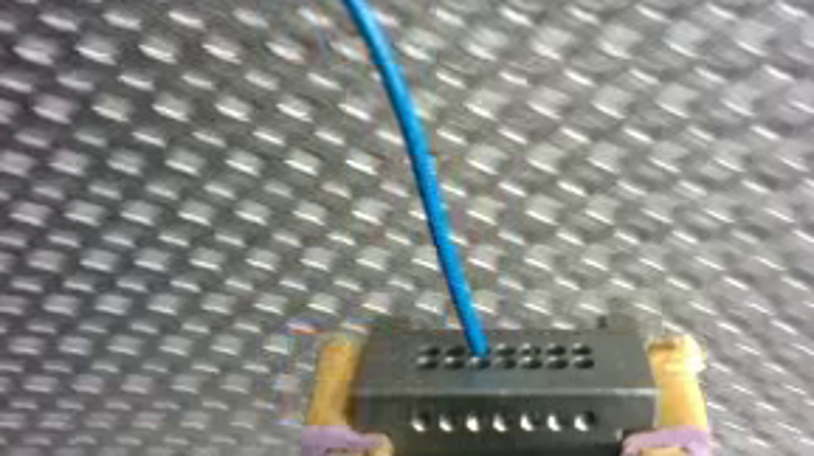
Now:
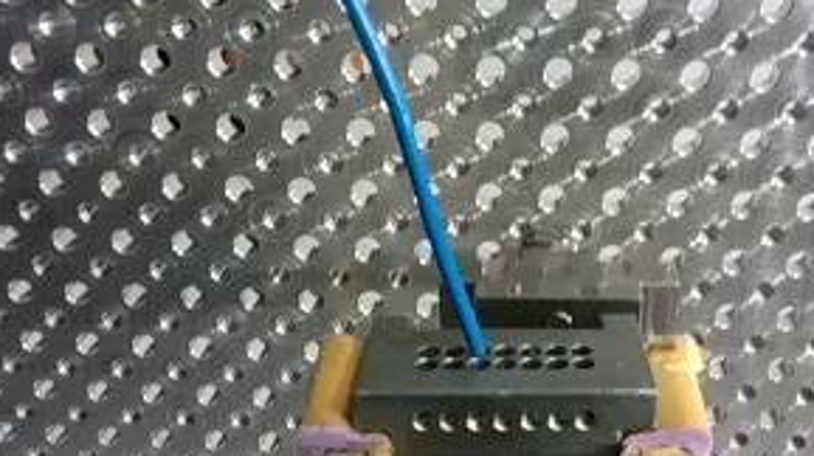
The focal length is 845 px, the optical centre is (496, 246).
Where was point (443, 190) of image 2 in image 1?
hidden
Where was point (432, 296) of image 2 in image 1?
hidden
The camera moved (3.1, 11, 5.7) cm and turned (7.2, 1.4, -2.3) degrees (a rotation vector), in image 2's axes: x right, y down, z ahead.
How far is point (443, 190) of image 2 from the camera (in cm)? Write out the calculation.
In image 1: hidden, so can't triangulate
Estimated depth ≈ 27.9 cm
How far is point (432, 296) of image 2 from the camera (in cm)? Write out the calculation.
In image 1: hidden, so can't triangulate
Estimated depth ≈ 29.7 cm
